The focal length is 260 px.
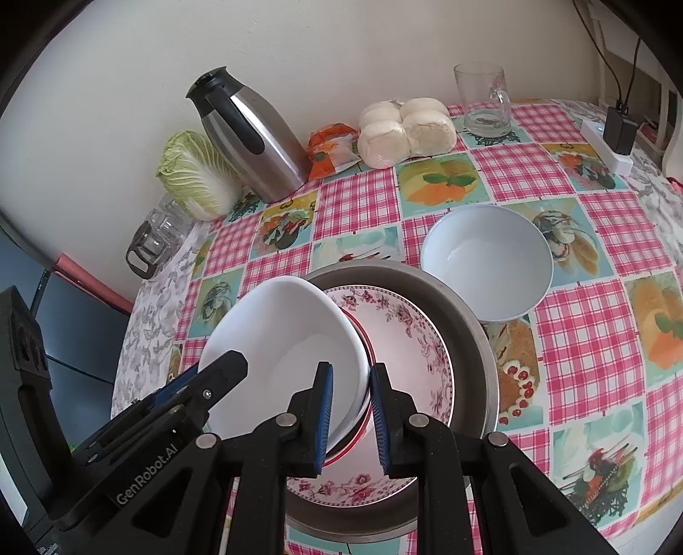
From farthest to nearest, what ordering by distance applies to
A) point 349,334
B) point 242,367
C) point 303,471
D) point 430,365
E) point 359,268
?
point 359,268 → point 430,365 → point 242,367 → point 349,334 → point 303,471

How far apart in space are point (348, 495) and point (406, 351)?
0.122 m

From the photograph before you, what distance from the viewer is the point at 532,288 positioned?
0.561 ft

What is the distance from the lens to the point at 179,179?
38.4cm

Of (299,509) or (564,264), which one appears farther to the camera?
(564,264)

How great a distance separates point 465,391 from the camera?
15.0 cm

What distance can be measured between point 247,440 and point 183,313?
1.474 feet

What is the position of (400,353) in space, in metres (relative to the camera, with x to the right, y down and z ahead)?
(0.044, 0.042, 0.206)

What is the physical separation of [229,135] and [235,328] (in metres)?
0.346

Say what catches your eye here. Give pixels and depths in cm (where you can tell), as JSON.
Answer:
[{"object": "glass mug", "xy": [484, 100]}, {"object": "large white bowl", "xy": [290, 342], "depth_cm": 17.2}, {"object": "floral plate", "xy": [410, 337], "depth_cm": 20.1}, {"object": "power strip", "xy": [617, 163]}, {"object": "metal basin", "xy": [474, 342], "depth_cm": 15.8}]

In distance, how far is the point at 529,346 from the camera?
190mm

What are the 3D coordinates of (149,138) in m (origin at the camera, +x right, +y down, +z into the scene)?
(-0.515, -0.427, 0.439)

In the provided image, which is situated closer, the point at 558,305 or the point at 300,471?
the point at 300,471

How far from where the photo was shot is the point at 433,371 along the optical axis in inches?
6.97

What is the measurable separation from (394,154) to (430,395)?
32.6 centimetres

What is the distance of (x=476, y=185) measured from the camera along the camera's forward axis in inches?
11.04

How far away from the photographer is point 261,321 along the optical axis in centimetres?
16.9

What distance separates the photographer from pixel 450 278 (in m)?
0.220
